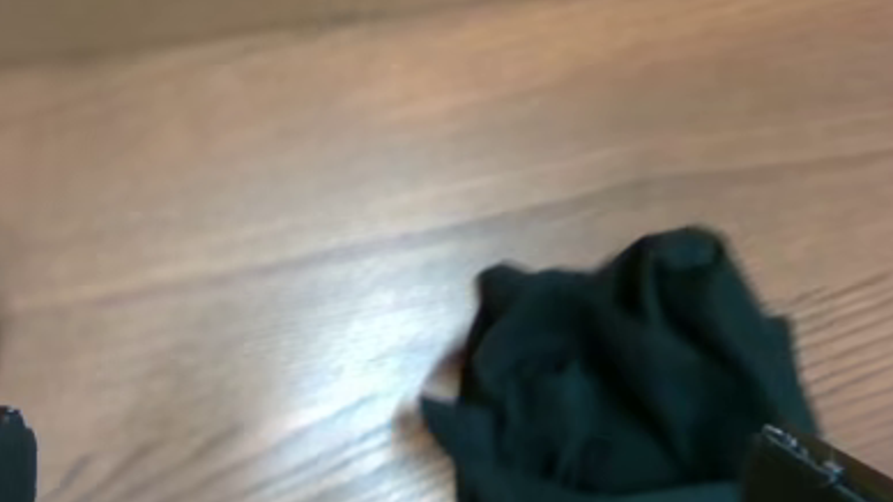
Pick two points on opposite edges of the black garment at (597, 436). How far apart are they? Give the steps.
Real span ~ 19.1 cm
Endpoints: (455, 466), (802, 395)
Span in pixels = sqrt((802 - 455)**2 + (466 - 395)**2) = 354 px
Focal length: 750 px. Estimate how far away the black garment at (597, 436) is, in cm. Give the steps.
Distance from the camera = focal length * real span / span in pixels = 750 * 19.1 / 354 = 40.5 cm
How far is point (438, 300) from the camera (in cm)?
47.0
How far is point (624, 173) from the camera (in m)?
0.519
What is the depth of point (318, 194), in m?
0.483
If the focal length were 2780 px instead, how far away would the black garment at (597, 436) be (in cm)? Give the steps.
Distance from the camera = focal length * real span / span in pixels = 2780 * 19.1 / 354 = 150.0 cm
